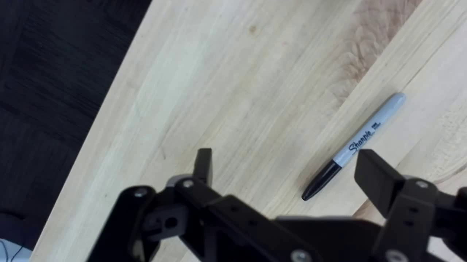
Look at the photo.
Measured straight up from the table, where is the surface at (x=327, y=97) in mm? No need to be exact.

0

